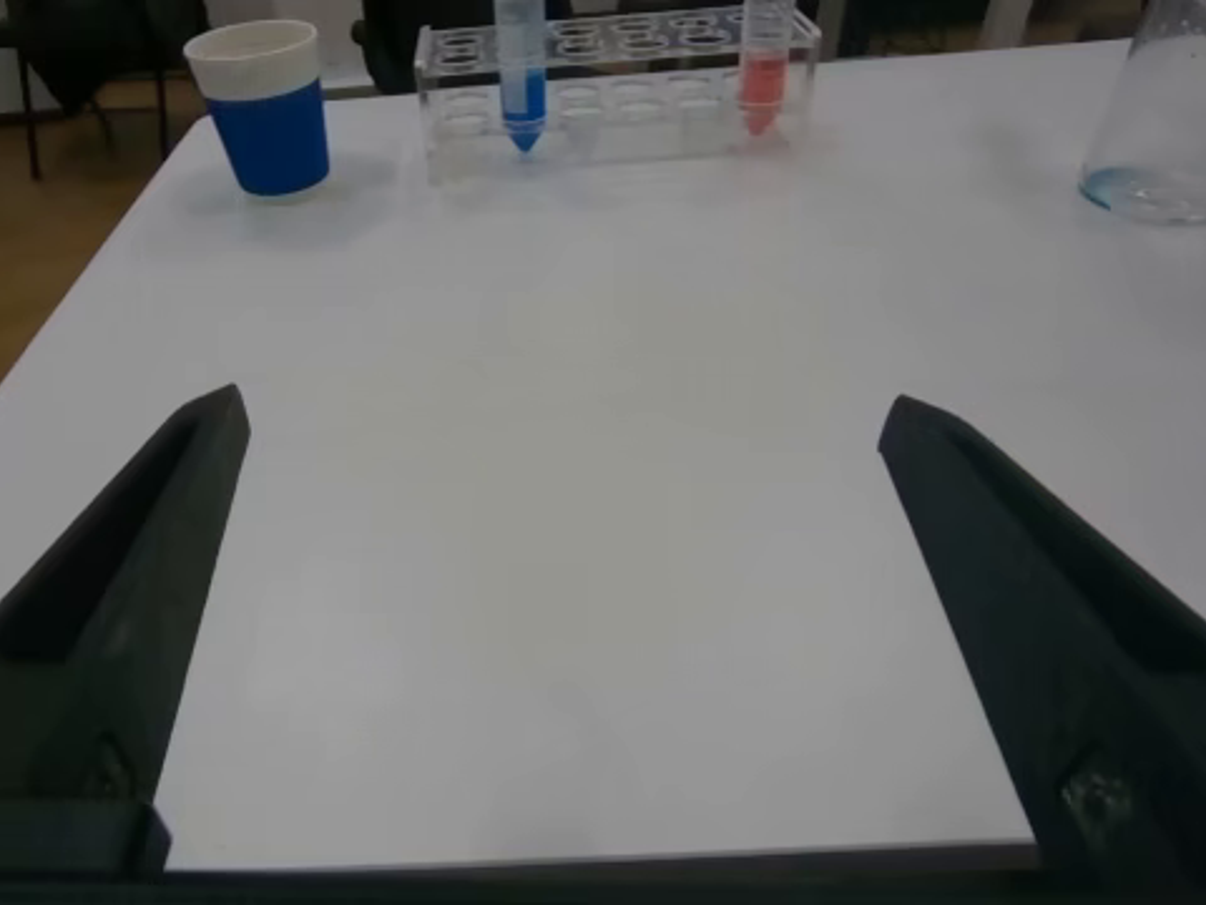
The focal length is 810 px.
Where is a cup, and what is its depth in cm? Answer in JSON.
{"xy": [252, 59], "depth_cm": 44.1}
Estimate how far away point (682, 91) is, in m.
0.583
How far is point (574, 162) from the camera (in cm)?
51.8
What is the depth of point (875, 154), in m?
0.499
